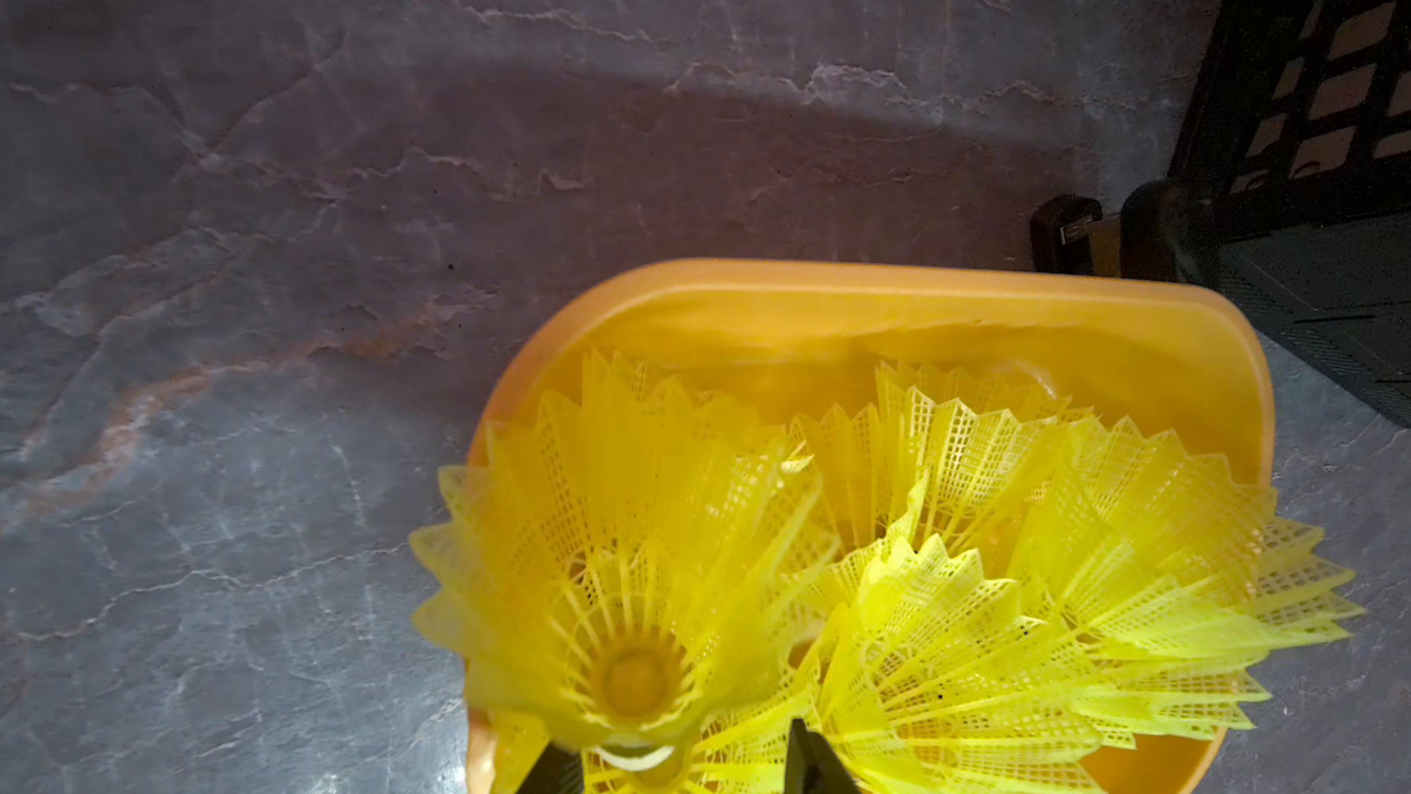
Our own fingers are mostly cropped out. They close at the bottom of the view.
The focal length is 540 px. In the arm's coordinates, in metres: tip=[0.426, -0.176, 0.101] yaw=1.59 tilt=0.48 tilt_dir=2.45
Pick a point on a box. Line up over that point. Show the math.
Box: pixel (838, 300)
Spot straight below the gripper: (670, 734)
Offset right in the picture ≈ 0.043 m
Offset up in the picture ≈ 0.079 m
Picture right, in the arm's axes = (cos(yaw), sin(yaw)) = (cos(1.59), sin(1.59)) = (-0.019, 1.000)
Picture up, in the arm's axes = (-sin(yaw), cos(yaw)) = (-1.000, -0.019)
Move = offset right × picture right + offset up × picture up = 0.043 × (-0.019, 1.000) + 0.079 × (-1.000, -0.019) = (-0.080, 0.041) m
Goal = tip + move = (0.426, -0.176) + (-0.080, 0.041) = (0.346, -0.135) m
Distance to move = √((-0.080)² + 0.041²) = 0.090 m
Lined up already (within 0.02 m)? 0.090 ≥ 0.02, so no
